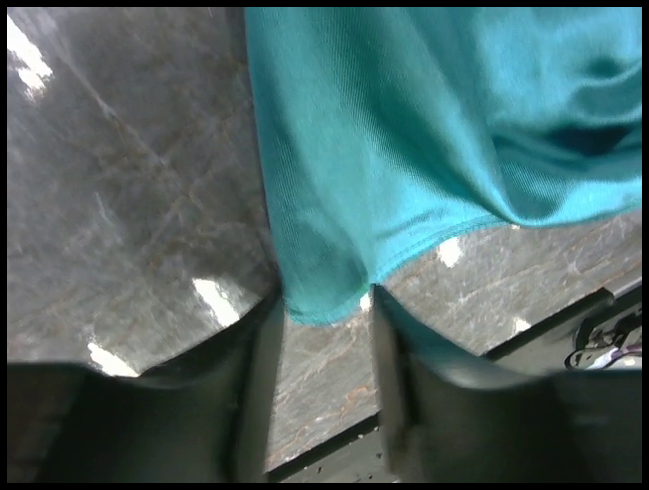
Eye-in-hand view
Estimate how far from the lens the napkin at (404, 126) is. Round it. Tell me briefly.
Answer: It's roughly 12 centimeters from the lens.
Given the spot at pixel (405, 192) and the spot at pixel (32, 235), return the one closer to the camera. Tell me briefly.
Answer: It looks like the spot at pixel (32, 235) is nearer.
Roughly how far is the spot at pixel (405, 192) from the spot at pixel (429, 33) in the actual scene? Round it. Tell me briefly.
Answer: Best guess: 5 centimeters.
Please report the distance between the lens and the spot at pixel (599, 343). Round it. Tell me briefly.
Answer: Estimated at 32 centimeters.
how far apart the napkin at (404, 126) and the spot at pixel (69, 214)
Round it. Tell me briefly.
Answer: It comes to 10 centimeters.
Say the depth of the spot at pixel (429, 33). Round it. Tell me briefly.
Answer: I'd say 10 centimeters.
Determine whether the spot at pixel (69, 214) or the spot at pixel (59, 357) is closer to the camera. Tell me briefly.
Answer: The spot at pixel (69, 214) is the nearer one.
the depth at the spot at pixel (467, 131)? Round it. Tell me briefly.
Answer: That's 12 centimeters.
